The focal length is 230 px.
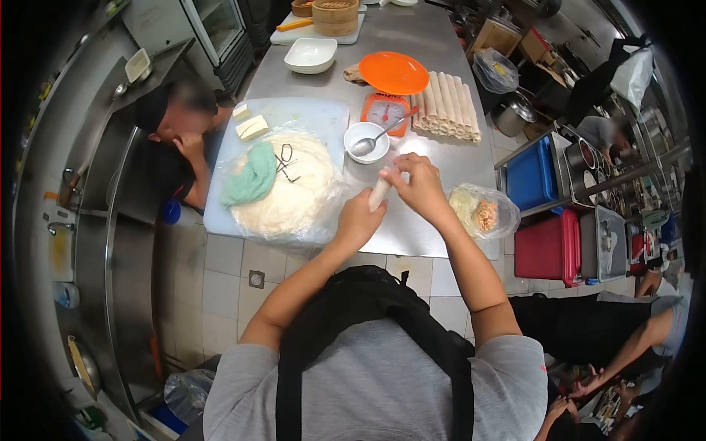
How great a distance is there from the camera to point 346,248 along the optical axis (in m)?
0.350

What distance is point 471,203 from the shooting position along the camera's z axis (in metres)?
0.503

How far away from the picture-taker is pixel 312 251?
19.92 inches

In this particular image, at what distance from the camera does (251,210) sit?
0.470 meters

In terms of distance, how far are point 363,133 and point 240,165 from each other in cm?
30.9

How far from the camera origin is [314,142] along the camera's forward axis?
1.685 ft

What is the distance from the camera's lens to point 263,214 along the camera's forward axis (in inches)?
18.52

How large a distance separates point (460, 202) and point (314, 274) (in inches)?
15.26

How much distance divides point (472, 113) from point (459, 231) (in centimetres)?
45.4

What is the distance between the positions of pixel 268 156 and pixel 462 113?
52.8 cm

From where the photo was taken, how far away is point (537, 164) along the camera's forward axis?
978 mm

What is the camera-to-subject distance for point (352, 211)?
381mm

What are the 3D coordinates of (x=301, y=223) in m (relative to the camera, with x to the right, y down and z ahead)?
(-0.117, 0.007, 0.474)

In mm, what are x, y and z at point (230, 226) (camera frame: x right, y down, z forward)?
(-295, 12, 472)

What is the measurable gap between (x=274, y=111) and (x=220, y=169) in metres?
0.212

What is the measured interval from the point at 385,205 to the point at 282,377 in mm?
324

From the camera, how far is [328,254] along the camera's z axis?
0.350 metres

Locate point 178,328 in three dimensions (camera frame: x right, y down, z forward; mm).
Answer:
(-1283, 779, 1099)
